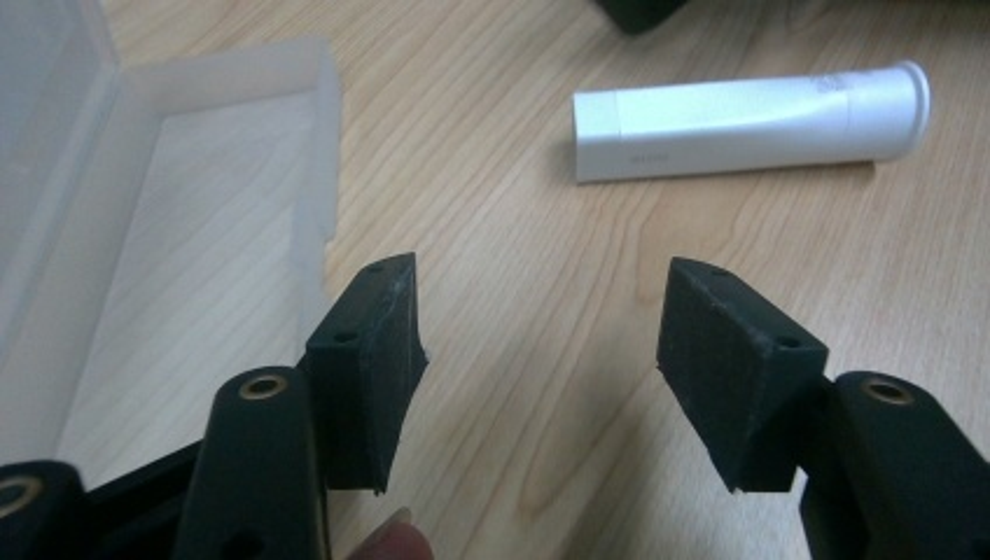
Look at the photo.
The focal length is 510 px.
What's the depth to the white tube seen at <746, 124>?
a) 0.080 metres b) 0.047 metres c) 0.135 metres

c

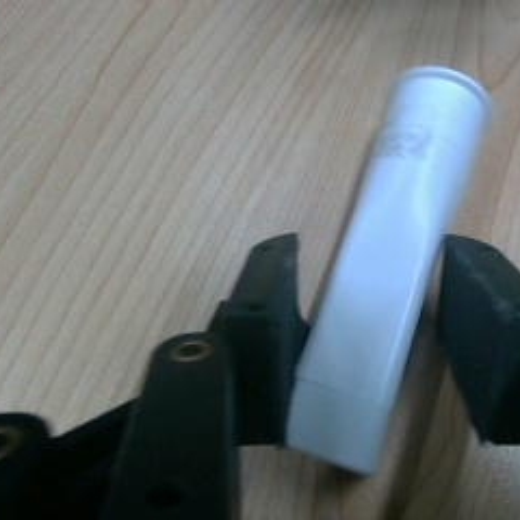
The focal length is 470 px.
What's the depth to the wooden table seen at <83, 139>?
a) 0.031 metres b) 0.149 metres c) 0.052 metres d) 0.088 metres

b

